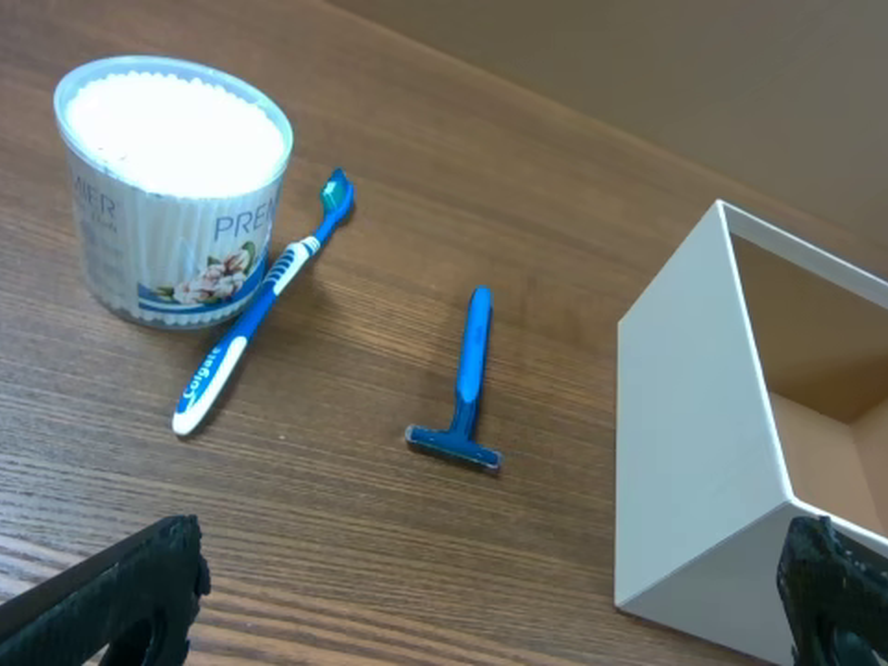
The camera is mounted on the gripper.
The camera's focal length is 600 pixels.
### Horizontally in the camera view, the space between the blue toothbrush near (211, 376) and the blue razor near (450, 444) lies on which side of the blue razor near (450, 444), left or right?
Left

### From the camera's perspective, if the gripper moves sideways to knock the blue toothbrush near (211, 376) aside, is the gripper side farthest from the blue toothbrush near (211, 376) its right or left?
Right

